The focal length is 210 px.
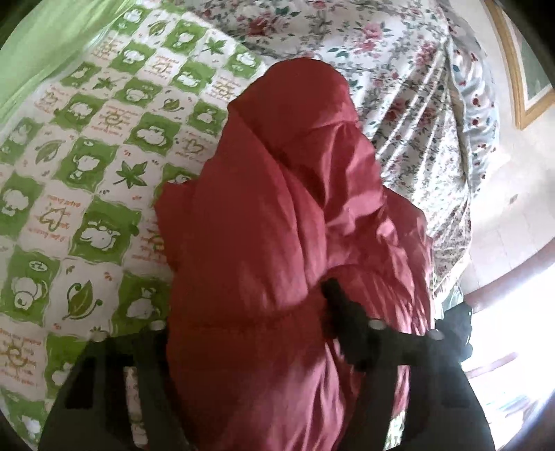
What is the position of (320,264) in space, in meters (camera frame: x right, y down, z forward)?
(0.027, 0.019, 0.104)

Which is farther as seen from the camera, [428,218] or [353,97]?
[428,218]

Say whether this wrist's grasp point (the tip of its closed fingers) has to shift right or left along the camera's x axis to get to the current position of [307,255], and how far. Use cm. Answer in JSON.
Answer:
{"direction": "right", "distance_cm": 1.9}

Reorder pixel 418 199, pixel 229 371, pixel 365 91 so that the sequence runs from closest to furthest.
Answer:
pixel 229 371, pixel 365 91, pixel 418 199

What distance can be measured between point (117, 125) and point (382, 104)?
34.9 cm

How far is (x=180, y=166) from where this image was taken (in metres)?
0.17

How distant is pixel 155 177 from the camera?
0.15m

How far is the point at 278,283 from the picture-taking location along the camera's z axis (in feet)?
0.26

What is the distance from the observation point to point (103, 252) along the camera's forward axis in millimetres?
105

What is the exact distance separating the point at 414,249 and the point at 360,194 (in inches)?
5.16

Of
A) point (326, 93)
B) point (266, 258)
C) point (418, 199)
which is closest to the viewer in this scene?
point (266, 258)

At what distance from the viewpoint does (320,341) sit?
0.08 meters

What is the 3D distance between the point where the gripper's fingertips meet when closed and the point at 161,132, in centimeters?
15.5

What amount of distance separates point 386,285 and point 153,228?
0.17 m

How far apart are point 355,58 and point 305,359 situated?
31.7 cm

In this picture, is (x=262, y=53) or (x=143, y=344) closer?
(x=143, y=344)

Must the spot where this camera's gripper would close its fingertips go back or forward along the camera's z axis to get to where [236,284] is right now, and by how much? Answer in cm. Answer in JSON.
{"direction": "back", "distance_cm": 5.3}

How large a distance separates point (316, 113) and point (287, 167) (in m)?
0.04

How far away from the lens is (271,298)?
0.08m

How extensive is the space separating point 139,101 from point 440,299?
4.858ft

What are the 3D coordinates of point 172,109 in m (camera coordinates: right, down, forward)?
(-0.095, -0.118, 0.176)

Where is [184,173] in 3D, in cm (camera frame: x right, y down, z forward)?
(-7.0, -4.5, 16.8)

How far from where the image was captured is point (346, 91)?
0.381 feet

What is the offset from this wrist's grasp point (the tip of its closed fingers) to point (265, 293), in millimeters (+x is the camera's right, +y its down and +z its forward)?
(0, -10, -52)

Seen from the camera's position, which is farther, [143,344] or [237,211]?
[237,211]

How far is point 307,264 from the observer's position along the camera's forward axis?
0.322 ft

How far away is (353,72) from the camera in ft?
0.71
